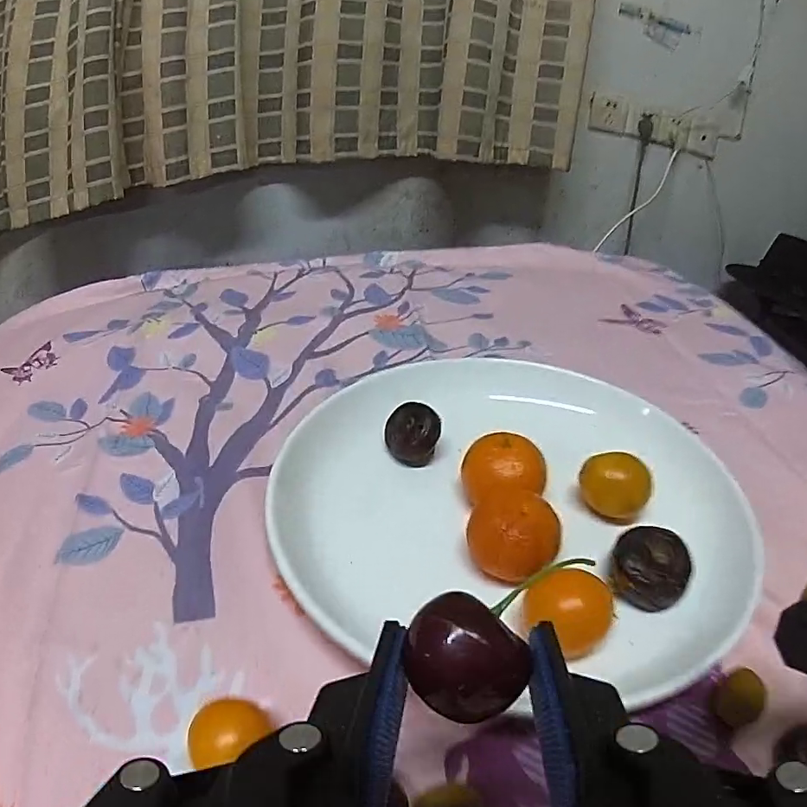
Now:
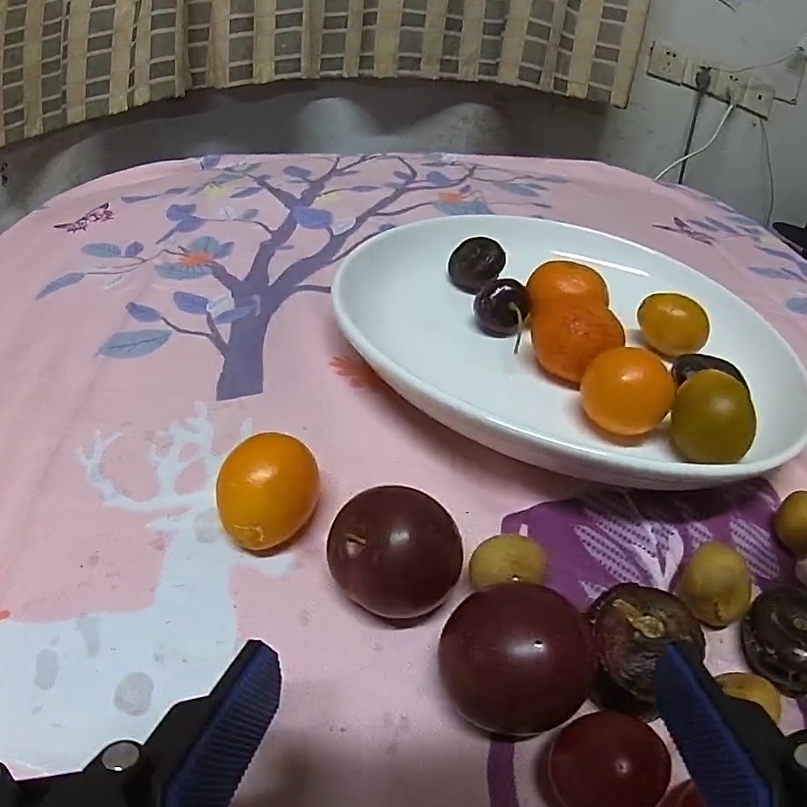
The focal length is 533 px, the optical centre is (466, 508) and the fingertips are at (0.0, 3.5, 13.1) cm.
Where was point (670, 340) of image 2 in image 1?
[612, 505]
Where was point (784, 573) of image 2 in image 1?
[719, 747]
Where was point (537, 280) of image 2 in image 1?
[472, 462]
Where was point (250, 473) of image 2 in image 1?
[217, 737]
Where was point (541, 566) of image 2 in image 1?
out of view
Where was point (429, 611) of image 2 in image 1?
out of view
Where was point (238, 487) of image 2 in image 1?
[207, 748]
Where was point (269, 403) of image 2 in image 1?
[223, 629]
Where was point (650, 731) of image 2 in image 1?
out of view
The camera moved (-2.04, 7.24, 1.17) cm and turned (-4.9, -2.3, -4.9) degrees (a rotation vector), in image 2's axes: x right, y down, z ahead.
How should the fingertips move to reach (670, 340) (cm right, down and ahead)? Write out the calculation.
In image 1: (612, 505)
Lens distortion: too large to triangulate
Estimated depth: about 26.4 cm
Right of the camera: about 11.1 cm
Down from the camera: about -9.1 cm
From the fingertips = (right, down, depth) - fingertips = (11.1, -9.1, 26.4) - (0.0, 3.5, 13.1) = (11.1, -12.6, 13.3) cm
Between the fingers? no
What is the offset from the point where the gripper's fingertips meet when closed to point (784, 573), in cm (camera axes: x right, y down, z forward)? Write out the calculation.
In image 1: (719, 747)
Lens distortion: too large to triangulate
Estimated depth: about 19.1 cm
Right of the camera: about 13.1 cm
Down from the camera: about 2.7 cm
From the fingertips = (right, down, depth) - fingertips = (13.1, 2.7, 19.1) - (0.0, 3.5, 13.1) = (13.1, -0.8, 6.0) cm
Between the fingers? no
